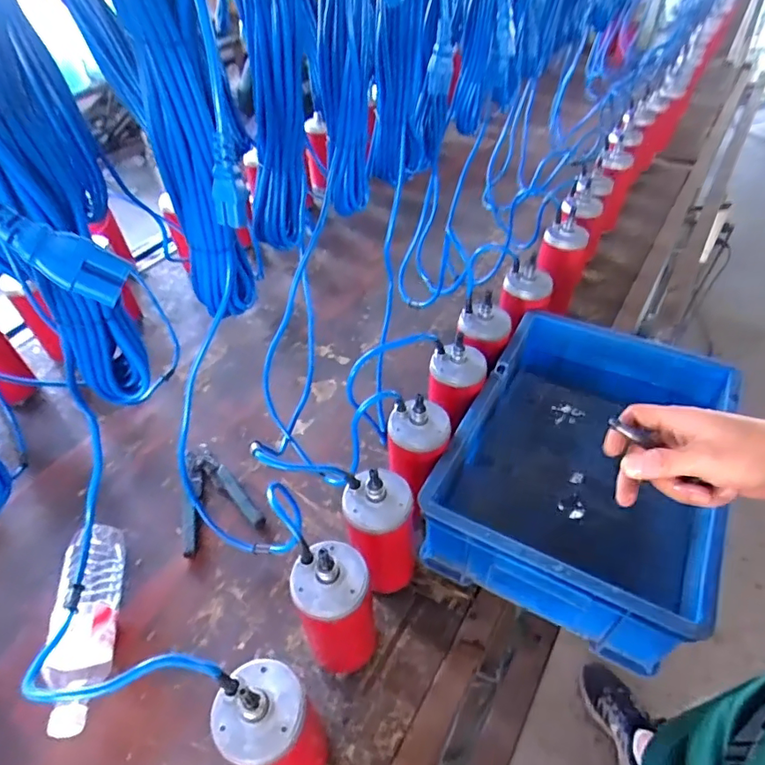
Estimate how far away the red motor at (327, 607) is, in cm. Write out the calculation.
Edge pixels: (324, 541), (341, 674)
True span across the line of sight ≈ 14.2 cm
Apparent span = √((341 - 324)² + (674 - 541)²) = 134 px
Focal length ≈ 510 px
Distance = focal length · true span / apparent span = 510 · 14.2 / 134 = 54.0 cm
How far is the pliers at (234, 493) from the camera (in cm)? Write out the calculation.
Edge pixels: (191, 451), (190, 558)
True span across the line of sight ≈ 15.9 cm
Apparent span = √((191 - 190)² + (558 - 451)²) = 107 px
Distance = focal length · true span / apparent span = 510 · 15.9 / 107 = 75.8 cm
